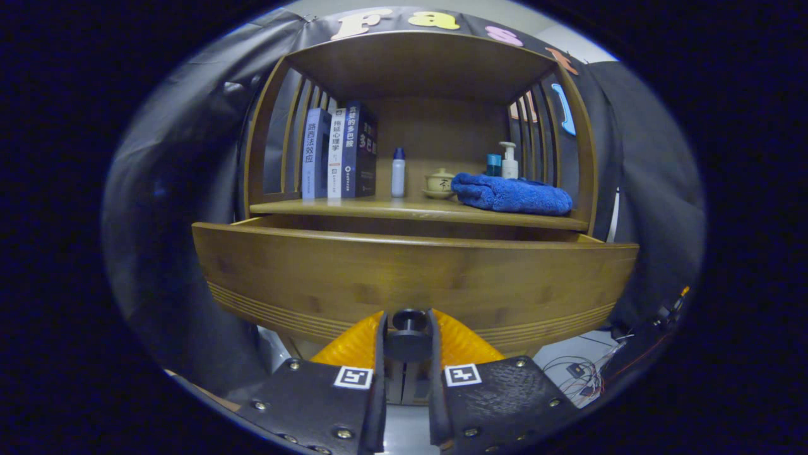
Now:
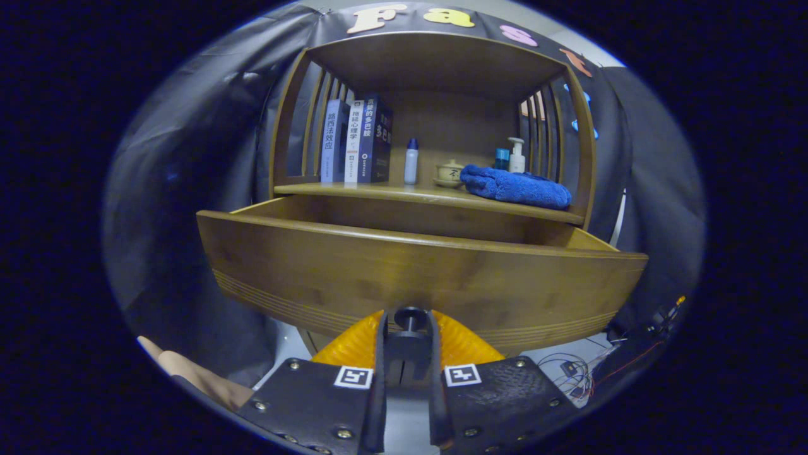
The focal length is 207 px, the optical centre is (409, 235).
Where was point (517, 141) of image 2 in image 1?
[509, 145]
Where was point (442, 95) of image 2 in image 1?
[427, 101]
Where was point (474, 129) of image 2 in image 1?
[462, 135]
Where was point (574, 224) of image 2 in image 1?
[579, 231]
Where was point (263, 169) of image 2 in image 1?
[245, 185]
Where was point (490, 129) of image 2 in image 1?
[479, 134]
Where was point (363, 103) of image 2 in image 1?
[345, 112]
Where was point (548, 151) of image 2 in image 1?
[543, 154]
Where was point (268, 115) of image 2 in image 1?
[248, 128]
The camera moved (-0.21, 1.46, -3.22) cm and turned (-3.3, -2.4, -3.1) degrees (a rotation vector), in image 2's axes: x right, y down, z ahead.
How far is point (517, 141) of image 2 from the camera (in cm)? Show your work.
Same point in image 1: (509, 145)
Lens distortion: too large to triangulate
Estimated depth ≈ 43.2 cm
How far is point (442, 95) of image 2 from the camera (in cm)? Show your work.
Same point in image 1: (427, 101)
Lens distortion: too large to triangulate
Estimated depth ≈ 48.8 cm
